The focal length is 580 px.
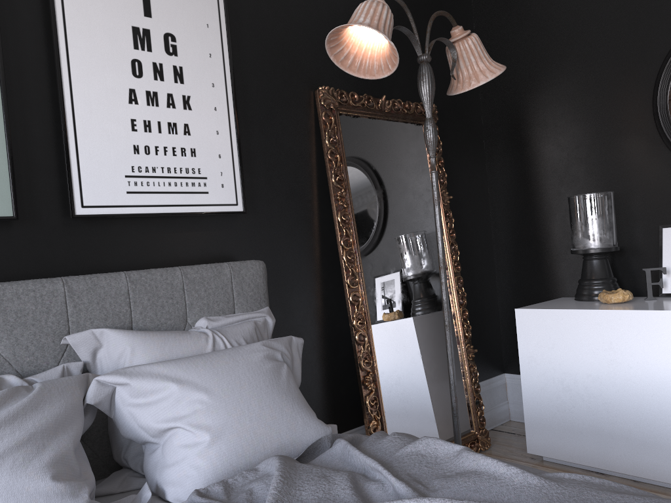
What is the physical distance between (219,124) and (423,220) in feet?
4.69

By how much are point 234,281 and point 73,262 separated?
646 millimetres

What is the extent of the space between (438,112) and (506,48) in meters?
0.71

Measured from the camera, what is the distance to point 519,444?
11.9ft

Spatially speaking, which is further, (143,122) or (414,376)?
(414,376)

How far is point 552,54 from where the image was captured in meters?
3.73

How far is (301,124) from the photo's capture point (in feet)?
10.0

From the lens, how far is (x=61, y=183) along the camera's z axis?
224 centimetres

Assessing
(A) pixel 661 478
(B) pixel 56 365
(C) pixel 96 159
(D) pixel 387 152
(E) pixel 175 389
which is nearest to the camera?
(E) pixel 175 389

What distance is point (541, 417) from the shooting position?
3269 millimetres

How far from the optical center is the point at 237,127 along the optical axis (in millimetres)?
2719

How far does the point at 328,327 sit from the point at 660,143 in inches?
84.8

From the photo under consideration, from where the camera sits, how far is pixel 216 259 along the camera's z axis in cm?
268

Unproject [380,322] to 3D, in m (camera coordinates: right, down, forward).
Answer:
(0.25, 0.32, 3.17)

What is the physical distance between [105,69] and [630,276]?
10.0ft

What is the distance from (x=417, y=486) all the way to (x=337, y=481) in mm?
205

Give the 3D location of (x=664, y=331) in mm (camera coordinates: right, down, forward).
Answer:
(1559, 323, 2757)

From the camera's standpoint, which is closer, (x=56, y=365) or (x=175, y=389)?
(x=175, y=389)

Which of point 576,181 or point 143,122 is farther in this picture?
point 576,181

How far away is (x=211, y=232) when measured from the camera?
267 centimetres

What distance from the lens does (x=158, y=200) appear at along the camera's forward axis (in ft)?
8.04

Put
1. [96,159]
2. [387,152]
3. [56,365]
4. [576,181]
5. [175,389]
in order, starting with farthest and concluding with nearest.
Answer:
[576,181] → [387,152] → [96,159] → [56,365] → [175,389]

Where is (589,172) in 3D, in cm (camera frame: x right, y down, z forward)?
(158, -56, 362)
